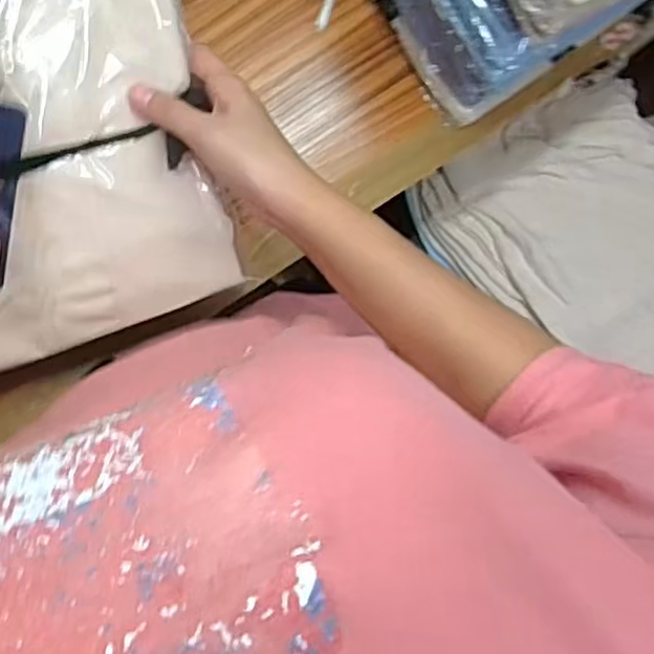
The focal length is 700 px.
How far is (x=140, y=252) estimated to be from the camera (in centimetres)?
42.8

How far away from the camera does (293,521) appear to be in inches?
9.17

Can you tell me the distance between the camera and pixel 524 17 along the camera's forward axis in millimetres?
428

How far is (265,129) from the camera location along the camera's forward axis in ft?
1.30

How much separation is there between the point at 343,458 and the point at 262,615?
0.06m

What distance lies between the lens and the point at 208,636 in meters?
0.21

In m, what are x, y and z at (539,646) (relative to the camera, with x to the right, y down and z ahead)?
(0.050, 0.078, 0.196)

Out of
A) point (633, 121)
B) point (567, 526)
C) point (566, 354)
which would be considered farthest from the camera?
point (633, 121)

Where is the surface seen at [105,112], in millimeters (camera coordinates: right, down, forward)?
(-132, -128, 388)

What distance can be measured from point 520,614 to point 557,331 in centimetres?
65.6

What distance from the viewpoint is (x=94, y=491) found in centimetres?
25.1

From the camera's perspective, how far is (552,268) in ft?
2.69

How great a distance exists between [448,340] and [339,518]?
0.19 metres

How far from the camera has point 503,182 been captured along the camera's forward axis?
2.708 ft

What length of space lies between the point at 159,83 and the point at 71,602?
0.29 metres

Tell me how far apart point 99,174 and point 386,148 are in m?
0.26

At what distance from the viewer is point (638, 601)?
0.21 m

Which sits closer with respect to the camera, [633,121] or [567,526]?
[567,526]

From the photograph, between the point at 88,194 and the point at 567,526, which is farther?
the point at 88,194

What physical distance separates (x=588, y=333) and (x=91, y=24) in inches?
25.31

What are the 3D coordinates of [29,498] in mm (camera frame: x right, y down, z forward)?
(-108, 61, 248)

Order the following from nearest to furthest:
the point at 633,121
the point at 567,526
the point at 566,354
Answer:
the point at 567,526 < the point at 566,354 < the point at 633,121
